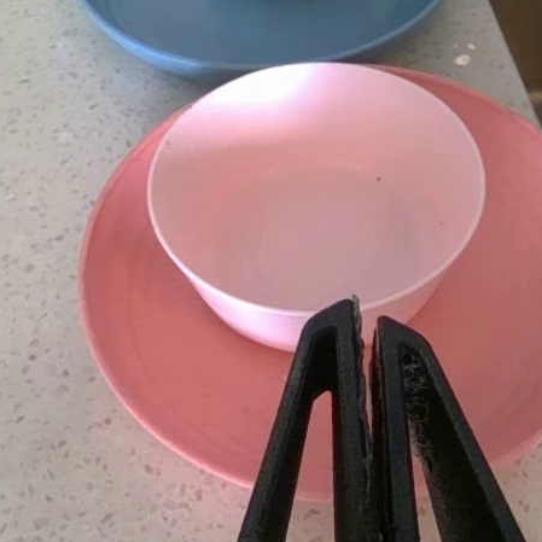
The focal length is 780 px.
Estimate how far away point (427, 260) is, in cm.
27.8
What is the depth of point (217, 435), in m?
0.251
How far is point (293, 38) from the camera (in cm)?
36.5
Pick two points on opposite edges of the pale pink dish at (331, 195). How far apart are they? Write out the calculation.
Actual span ≈ 11.5 cm
Edges: (157, 239), (481, 159)
Span in pixels = √((481 − 157)² + (239 − 159)²) = 334 px
